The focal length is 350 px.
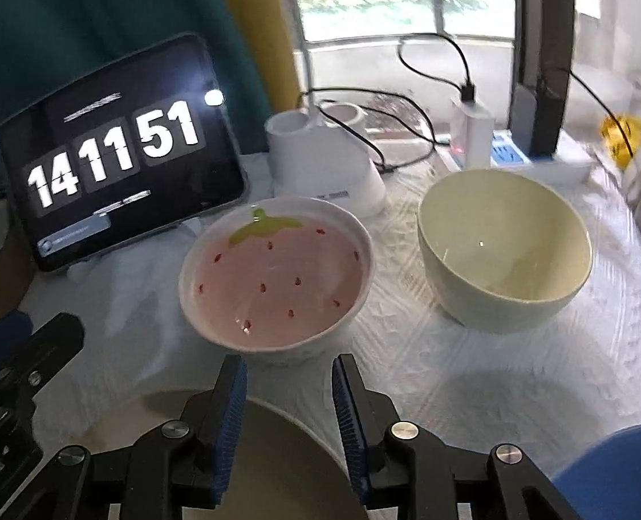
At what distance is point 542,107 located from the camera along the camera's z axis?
10.04 inches

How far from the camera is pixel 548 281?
205 millimetres

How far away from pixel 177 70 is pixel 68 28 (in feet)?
0.474

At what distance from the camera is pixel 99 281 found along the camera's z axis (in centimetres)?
28.8

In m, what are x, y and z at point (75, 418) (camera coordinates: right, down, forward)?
(-0.181, 0.119, 0.196)

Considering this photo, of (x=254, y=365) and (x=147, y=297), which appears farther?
(x=147, y=297)

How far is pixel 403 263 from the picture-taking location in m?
0.263

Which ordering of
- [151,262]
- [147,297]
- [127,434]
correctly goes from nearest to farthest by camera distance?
1. [127,434]
2. [147,297]
3. [151,262]

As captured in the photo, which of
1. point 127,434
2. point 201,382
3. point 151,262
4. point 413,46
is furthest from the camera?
point 413,46

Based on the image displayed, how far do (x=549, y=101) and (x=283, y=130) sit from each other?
0.838 feet

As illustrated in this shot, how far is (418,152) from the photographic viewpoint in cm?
35.0

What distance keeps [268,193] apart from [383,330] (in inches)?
7.31

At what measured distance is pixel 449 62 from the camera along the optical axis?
149.0cm

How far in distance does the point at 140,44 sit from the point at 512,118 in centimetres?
38.2

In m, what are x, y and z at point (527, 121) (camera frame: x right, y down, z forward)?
(0.202, -0.134, 0.277)

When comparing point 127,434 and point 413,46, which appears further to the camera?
point 413,46

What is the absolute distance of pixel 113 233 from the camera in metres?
0.297

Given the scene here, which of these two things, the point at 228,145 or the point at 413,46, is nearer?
the point at 228,145

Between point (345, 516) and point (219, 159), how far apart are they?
295mm

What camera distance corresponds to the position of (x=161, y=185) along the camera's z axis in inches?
11.76

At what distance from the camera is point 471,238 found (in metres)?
0.247

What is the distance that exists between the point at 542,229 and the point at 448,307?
3.81 inches

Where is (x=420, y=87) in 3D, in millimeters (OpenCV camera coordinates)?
(514, -857, 1558)
